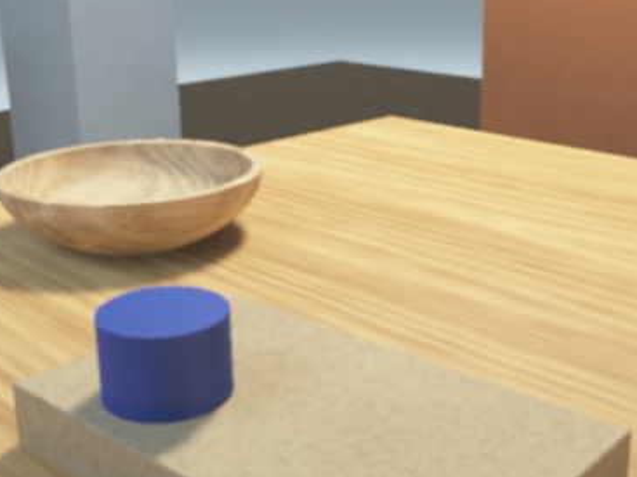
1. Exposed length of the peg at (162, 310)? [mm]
around 24 millimetres
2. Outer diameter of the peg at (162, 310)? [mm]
around 36 millimetres
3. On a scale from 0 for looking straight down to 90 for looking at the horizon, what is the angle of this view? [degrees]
around 72°
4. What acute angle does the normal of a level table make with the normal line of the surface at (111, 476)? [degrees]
around 90°
